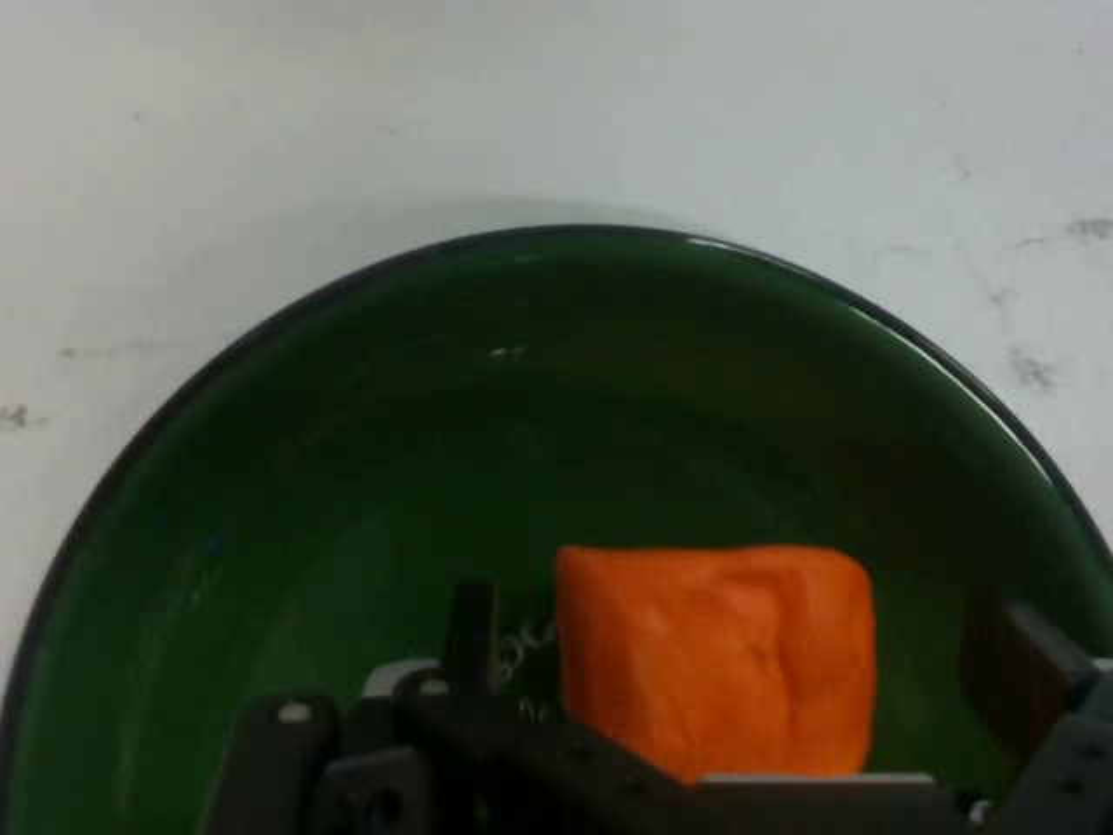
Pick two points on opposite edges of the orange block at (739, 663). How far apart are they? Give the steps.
Real size: about 5.9 cm
Endpoints: (563, 666), (878, 661)
Size in pixels = sqrt((878 - 563)^2 + (666 - 661)^2) = 315 px
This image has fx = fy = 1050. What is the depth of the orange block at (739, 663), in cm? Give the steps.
Depth = focal length * real size / size in pixels = 1050 * 5.9 / 315 = 19.7 cm
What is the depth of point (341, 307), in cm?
22.6
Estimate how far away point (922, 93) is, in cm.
27.4
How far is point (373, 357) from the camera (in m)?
0.23
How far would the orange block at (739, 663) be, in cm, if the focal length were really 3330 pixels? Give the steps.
Depth = focal length * real size / size in pixels = 3330 * 5.9 / 315 = 62.4 cm
